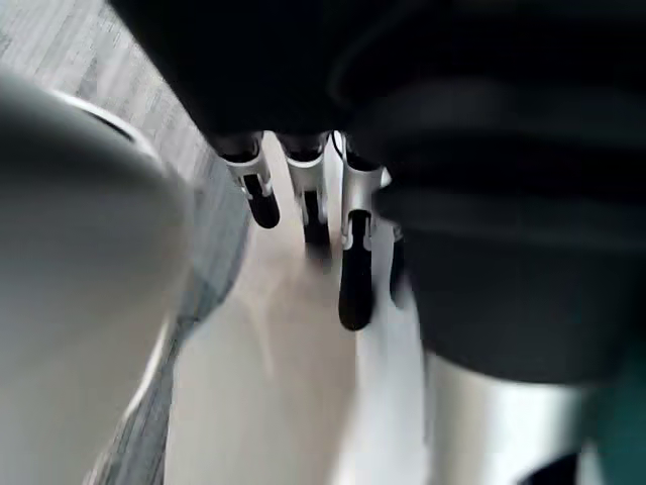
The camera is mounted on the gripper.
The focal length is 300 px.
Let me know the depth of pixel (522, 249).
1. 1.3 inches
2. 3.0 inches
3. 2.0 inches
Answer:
3
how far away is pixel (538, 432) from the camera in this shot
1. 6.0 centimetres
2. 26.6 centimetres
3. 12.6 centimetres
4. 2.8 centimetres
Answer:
1
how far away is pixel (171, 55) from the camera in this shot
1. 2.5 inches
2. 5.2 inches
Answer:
1
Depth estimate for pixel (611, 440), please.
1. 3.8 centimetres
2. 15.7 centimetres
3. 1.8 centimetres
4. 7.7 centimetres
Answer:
4
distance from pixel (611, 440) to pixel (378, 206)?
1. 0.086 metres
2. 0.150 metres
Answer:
1
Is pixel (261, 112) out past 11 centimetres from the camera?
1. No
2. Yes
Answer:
1
